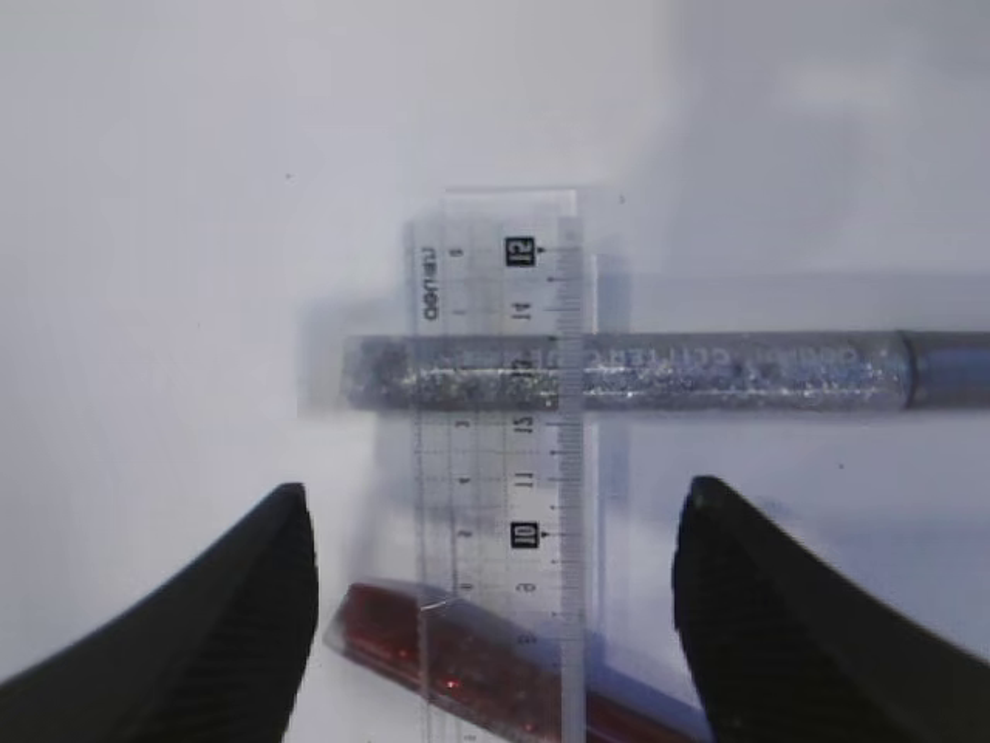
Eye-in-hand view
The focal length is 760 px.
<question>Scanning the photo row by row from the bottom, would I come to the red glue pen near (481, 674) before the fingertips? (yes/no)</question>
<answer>yes</answer>
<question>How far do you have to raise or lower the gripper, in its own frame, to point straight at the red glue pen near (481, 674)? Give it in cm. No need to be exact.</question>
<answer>down by 4 centimeters</answer>
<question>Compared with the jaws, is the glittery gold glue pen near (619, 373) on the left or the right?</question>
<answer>right</answer>
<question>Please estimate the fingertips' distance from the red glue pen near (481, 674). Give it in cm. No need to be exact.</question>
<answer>~4 centimeters</answer>
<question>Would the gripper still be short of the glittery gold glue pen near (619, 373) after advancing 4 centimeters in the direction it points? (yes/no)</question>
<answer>no</answer>
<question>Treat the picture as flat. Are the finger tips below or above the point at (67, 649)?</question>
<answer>above</answer>
